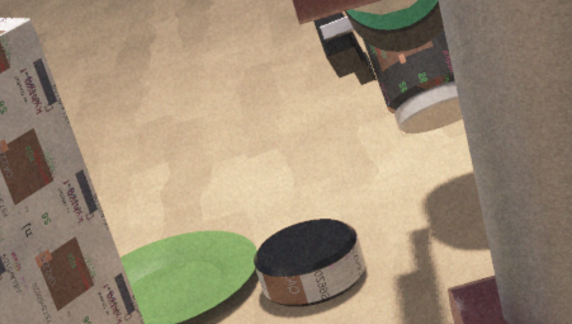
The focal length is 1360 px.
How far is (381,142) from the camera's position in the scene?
1297 millimetres

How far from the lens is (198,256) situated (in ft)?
3.844

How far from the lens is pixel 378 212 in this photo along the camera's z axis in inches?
45.91

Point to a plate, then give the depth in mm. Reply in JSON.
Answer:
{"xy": [187, 273], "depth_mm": 1152}

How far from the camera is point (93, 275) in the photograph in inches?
38.63

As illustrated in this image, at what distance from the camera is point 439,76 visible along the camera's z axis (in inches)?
41.19

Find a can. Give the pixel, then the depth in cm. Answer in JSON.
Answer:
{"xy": [310, 262], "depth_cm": 104.3}

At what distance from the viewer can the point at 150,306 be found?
111.6cm

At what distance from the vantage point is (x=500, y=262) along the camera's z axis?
1.738ft

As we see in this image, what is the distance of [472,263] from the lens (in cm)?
104.5
